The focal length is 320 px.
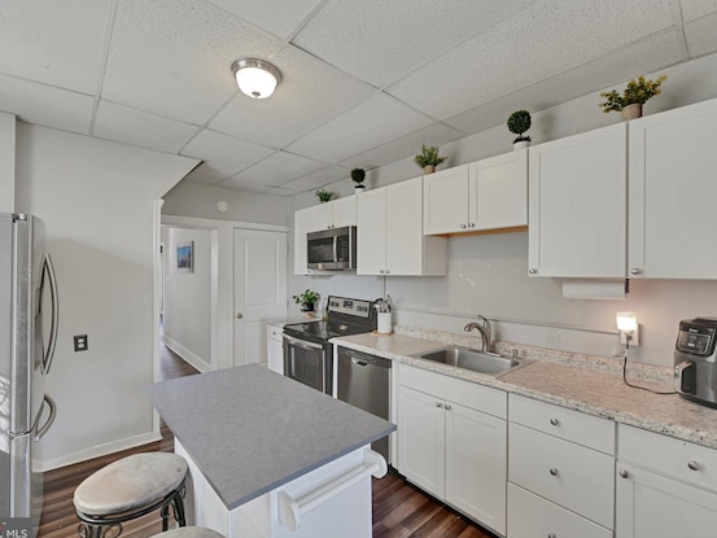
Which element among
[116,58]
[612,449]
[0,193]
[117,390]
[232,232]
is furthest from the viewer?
[232,232]

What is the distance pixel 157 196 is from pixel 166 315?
187 inches

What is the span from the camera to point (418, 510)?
206cm

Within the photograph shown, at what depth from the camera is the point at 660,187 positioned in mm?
1531

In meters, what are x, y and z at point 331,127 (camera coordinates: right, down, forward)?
(-0.21, -1.07, 2.47)

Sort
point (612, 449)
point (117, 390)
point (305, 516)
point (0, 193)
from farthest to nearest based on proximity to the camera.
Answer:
point (117, 390) > point (0, 193) > point (612, 449) > point (305, 516)

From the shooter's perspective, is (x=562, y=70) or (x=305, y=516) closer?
(x=305, y=516)

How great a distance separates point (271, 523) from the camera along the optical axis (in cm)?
96

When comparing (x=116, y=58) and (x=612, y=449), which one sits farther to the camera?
(x=116, y=58)

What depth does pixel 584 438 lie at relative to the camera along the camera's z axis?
1.47m

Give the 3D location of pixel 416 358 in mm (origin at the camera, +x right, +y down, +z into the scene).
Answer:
(402, 618, 2243)

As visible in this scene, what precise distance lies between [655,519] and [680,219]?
50.0 inches

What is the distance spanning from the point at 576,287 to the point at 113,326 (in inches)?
136

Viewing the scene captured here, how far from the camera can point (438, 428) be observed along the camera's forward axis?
2.06m

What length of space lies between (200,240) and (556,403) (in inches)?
196

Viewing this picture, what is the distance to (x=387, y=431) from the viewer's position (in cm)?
122

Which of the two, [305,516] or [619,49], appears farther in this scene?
[619,49]

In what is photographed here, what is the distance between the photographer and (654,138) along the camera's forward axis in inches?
60.8

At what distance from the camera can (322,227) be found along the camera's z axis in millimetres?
3608

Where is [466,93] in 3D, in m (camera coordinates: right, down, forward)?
(0.66, -1.07, 1.99)

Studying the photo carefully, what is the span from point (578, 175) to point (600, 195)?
0.16 metres

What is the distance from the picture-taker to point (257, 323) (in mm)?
4411

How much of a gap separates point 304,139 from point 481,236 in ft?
5.37
